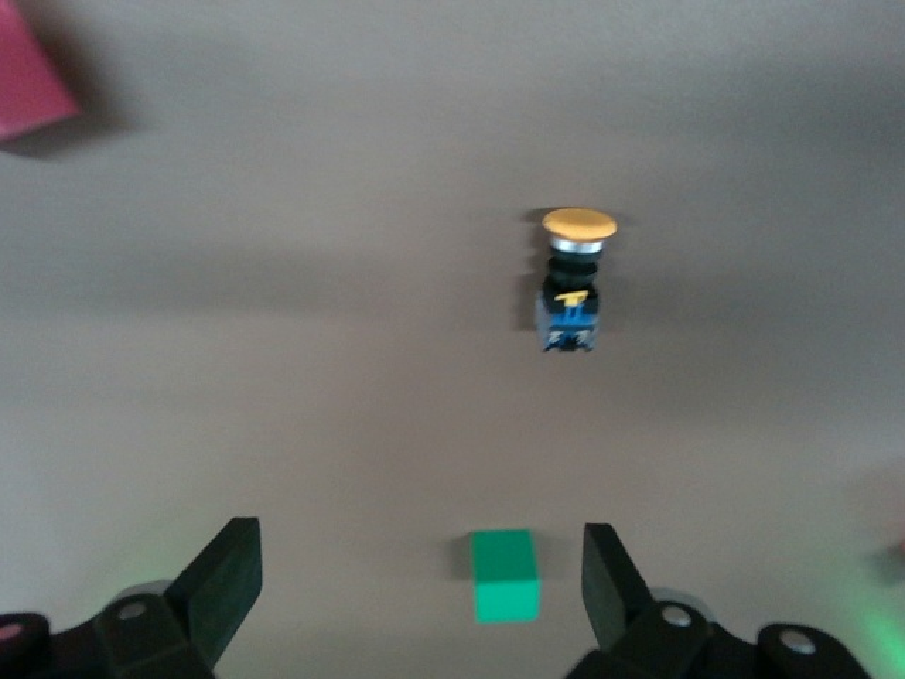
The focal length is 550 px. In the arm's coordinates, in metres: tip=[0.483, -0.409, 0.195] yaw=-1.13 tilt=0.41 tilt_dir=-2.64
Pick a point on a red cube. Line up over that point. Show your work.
Red cube: at (28, 86)
Where the gripper would land: (429, 291)
Offset right in the image ≈ -0.174 m
Offset up in the image ≈ 0.121 m
Image right, in the arm's axes = (cos(yaw), sin(yaw)) = (cos(-1.13), sin(-1.13)) = (0.427, -0.904)
Image up, in the arm's axes = (-sin(yaw), cos(yaw)) = (0.904, 0.427)
Move = offset right × image right + offset up × image up = -0.174 × (0.427, -0.904) + 0.121 × (0.904, 0.427) = (0.035, 0.209) m
Goal = tip + move = (0.483, -0.409) + (0.035, 0.209) = (0.518, -0.200) m
Distance to move = √(0.035² + 0.209²) = 0.212 m
Lined up already (within 0.02 m)? 0.212 ≥ 0.02, so no
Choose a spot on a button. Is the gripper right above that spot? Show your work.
Button: at (573, 283)
Where the gripper would land: (429, 291)
Offset right in the image ≈ 0.082 m
Offset up in the image ≈ 0.015 m
Image right, in the arm's axes = (cos(yaw), sin(yaw)) = (cos(-1.13), sin(-1.13)) = (0.427, -0.904)
Image up, in the arm's axes = (-sin(yaw), cos(yaw)) = (0.904, 0.427)
Move = offset right × image right + offset up × image up = 0.082 × (0.427, -0.904) + 0.015 × (0.904, 0.427) = (0.049, -0.068) m
Goal = tip + move = (0.483, -0.409) + (0.049, -0.068) = (0.532, -0.477) m
Distance to move = √(0.049² + (-0.068)²) = 0.084 m
Lined up (within 0.02 m)? 0.084 ≥ 0.02, so no
